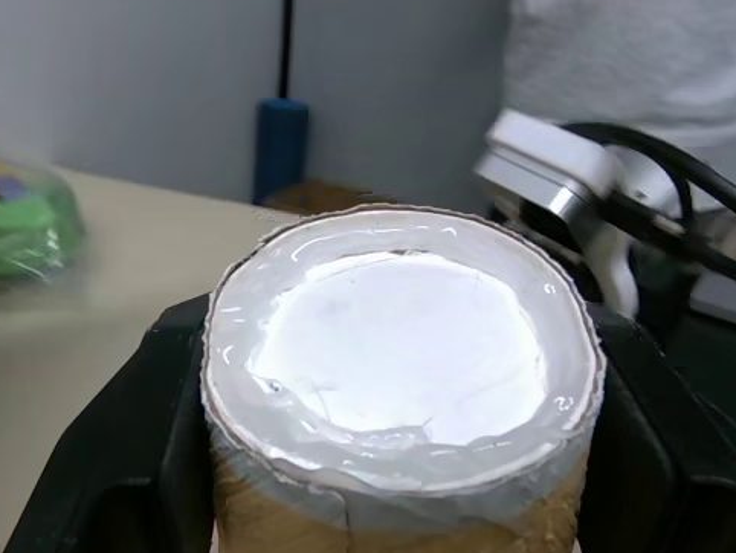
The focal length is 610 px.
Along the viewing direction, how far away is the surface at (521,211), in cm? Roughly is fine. 20 cm.
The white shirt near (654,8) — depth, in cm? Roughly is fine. 92 cm.
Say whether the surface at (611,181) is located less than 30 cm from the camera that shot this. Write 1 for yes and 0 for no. 1
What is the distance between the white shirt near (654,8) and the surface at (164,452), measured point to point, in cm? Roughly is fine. 105 cm.
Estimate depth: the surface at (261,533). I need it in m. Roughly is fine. 0.06 m.
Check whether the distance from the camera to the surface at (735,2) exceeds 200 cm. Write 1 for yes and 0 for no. 0
